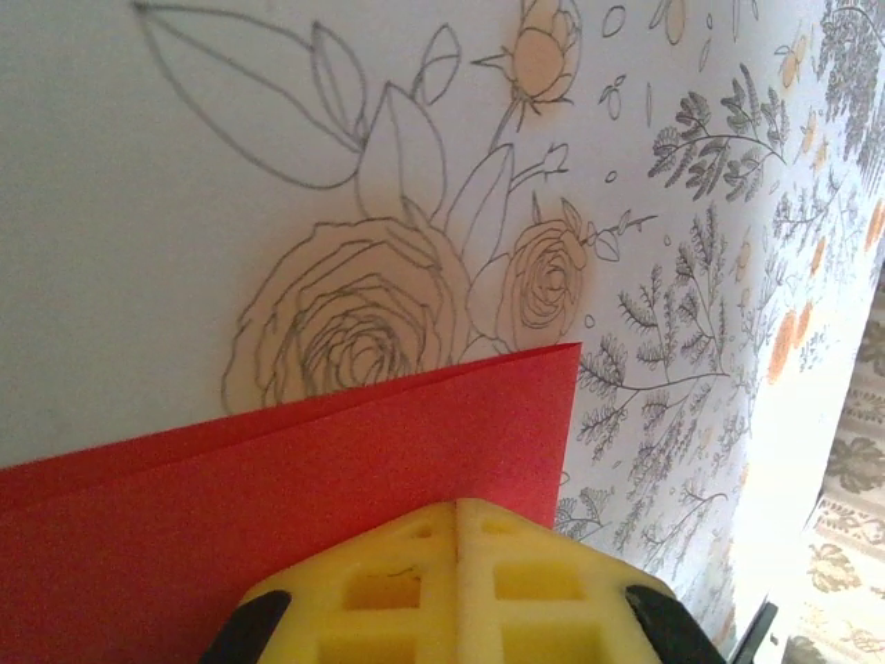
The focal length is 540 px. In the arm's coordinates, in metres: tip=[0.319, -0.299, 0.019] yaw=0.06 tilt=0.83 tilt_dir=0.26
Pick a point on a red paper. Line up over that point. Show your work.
Red paper: pixel (136, 540)
Where the gripper would land: (447, 524)
Gap right in the picture ~ -0.048 m
Gap up in the picture ~ 0.024 m, after correcting for the viewing angle (in raw pixels, the point is below the landing spot)
Picture right, in the arm's axes = (cos(yaw), sin(yaw)) = (cos(0.06), sin(0.06)) = (0.998, 0.060)
Picture up, in the arm's axes = (-sin(yaw), cos(yaw)) = (-0.060, 0.998)
Move = gap right * picture right + gap up * picture up = -0.048 * (0.998, 0.060) + 0.024 * (-0.060, 0.998) = (-0.049, 0.021) m
Goal = tip + move = (0.319, -0.299) + (-0.049, 0.021) = (0.270, -0.278) m
Distance to move = sqrt((-0.049)**2 + 0.021**2) = 0.053 m
Already lined up (within 0.02 m)? 0.053 >= 0.02, so no
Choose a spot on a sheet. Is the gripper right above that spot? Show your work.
Sheet: pixel (274, 201)
Where the gripper would land: (447, 524)
Gap right in the picture ~ -0.028 m
Gap up in the picture ~ 0.057 m
Picture right, in the arm's axes = (cos(yaw), sin(yaw)) = (cos(0.06), sin(0.06)) = (0.998, 0.060)
Picture up, in the arm's axes = (-sin(yaw), cos(yaw)) = (-0.060, 0.998)
Move = gap right * picture right + gap up * picture up = -0.028 * (0.998, 0.060) + 0.057 * (-0.060, 0.998) = (-0.031, 0.055) m
Goal = tip + move = (0.319, -0.299) + (-0.031, 0.055) = (0.288, -0.244) m
Distance to move = sqrt((-0.031)**2 + 0.055**2) = 0.063 m
Lined up (within 0.02 m)? 0.063 >= 0.02, so no
